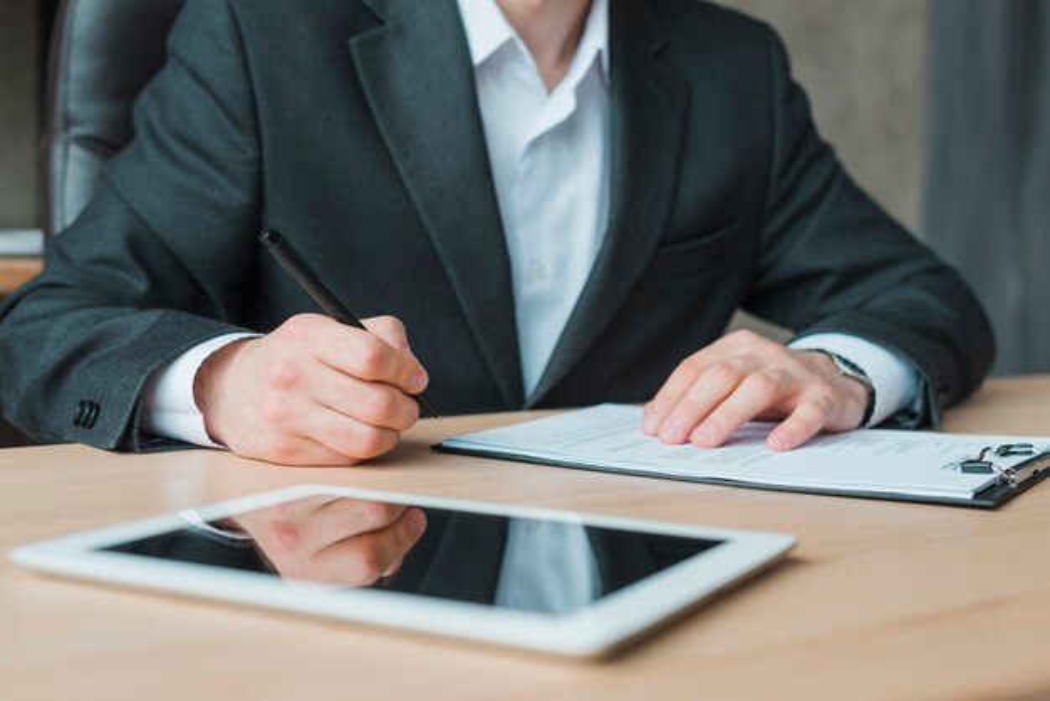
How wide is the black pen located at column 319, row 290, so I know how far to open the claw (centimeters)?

0.8 cm

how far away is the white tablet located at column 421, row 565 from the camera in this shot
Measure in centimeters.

74.7 cm

